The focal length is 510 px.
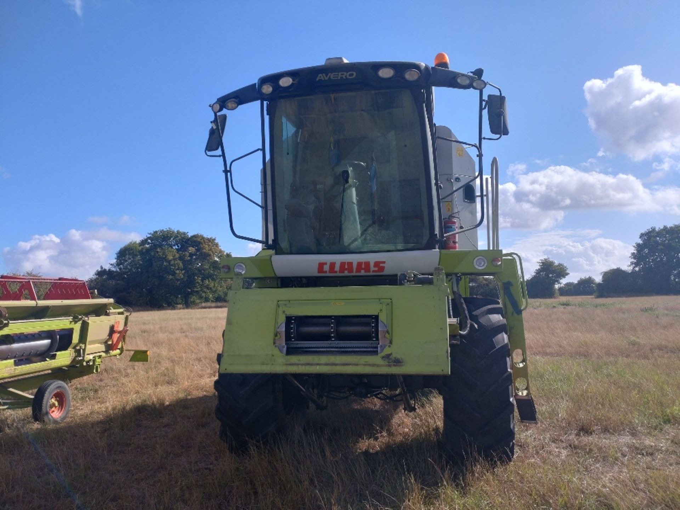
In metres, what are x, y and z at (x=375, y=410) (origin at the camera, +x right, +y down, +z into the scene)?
(0.40, 1.74, 5.73)

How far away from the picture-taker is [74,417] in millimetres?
5969

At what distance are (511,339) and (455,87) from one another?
2.26 meters

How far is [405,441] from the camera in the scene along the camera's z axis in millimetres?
4516

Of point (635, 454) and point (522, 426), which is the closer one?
point (635, 454)

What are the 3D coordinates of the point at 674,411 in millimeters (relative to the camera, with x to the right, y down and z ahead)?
(3214, 1504, 4922)

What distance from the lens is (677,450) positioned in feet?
13.4

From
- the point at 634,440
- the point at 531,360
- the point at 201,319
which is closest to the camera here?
the point at 634,440

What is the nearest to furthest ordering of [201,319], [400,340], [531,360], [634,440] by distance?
[400,340], [634,440], [531,360], [201,319]

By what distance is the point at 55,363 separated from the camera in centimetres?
585

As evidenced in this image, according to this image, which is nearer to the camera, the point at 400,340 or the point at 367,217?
the point at 400,340

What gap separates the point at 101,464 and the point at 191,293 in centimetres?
4034

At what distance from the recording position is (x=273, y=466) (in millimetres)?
3900

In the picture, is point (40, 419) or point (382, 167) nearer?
point (382, 167)

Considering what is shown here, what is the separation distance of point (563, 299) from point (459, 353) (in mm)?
42045

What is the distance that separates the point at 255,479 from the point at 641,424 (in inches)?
139

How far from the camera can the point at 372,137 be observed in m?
4.58

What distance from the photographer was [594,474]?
3.65m

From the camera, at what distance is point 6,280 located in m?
5.77

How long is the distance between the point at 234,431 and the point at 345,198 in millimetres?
2176

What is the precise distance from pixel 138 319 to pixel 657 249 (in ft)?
167

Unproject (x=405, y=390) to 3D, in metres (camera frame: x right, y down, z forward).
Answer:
(0.49, 1.01, 3.82)

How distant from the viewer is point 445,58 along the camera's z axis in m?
5.30
